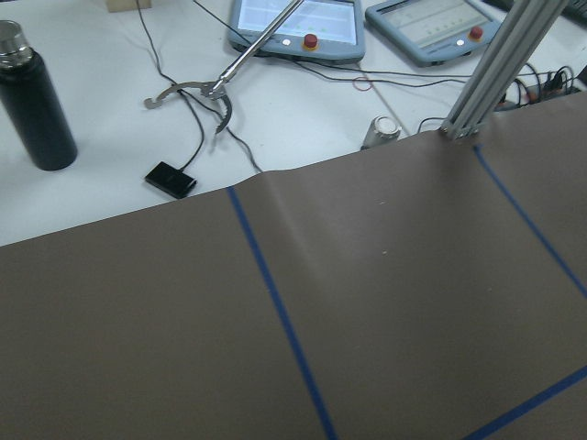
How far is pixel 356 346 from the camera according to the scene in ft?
1.623

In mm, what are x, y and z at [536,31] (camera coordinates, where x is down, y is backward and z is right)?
(-247, -550, 315)

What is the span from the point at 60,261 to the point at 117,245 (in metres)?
0.065

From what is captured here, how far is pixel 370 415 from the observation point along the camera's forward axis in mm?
457

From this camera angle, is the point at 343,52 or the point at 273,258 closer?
the point at 273,258

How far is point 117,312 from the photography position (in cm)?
47.7

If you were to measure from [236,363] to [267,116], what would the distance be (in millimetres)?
499

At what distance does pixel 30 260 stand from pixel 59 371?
13.9cm

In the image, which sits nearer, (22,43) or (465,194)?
(22,43)

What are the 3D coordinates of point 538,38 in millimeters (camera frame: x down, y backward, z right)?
(-243, -561, 325)

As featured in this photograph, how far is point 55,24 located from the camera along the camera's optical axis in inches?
34.30

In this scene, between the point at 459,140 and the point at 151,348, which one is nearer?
the point at 151,348

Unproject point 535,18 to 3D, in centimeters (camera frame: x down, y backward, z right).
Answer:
(-25.4, -52.9, 30.2)

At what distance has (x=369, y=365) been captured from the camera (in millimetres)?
486

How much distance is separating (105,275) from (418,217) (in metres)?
0.420

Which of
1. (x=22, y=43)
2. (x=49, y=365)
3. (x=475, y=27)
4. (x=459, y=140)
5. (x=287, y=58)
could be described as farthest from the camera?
(x=475, y=27)

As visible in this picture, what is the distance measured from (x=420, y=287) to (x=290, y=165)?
32.7 cm

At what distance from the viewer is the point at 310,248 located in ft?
1.825

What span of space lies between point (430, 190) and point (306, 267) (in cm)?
23.8

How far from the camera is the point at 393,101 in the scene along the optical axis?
2.922 feet

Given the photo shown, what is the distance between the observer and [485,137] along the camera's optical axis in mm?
716

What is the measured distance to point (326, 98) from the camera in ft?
2.843

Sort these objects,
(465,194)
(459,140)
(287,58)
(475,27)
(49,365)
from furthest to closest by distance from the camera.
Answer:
(475,27) > (287,58) > (459,140) > (465,194) > (49,365)
